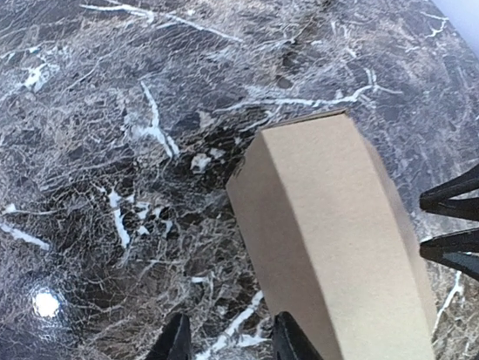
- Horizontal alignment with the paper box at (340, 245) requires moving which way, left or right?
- Right.
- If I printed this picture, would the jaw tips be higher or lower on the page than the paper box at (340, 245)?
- Lower.
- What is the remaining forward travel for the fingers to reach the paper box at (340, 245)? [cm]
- 3 cm.
